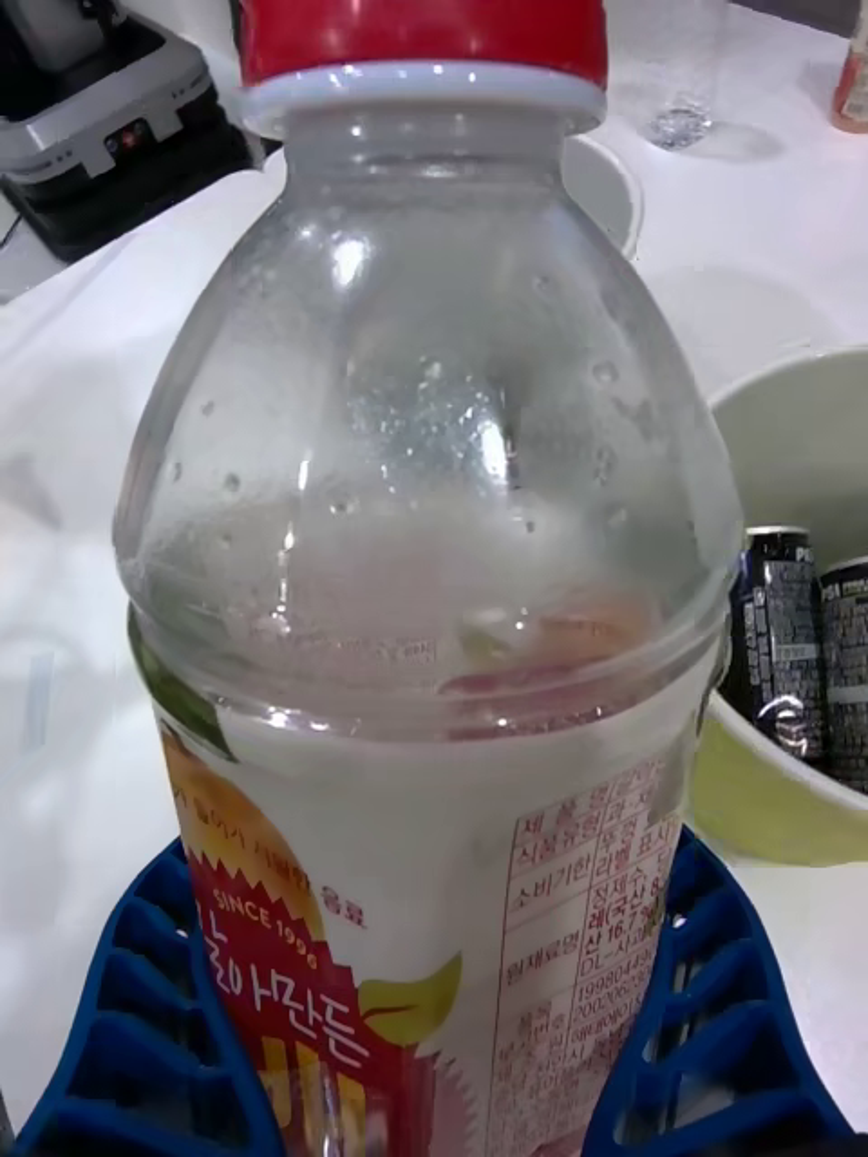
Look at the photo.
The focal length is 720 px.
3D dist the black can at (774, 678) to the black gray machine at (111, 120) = 247.7 cm.
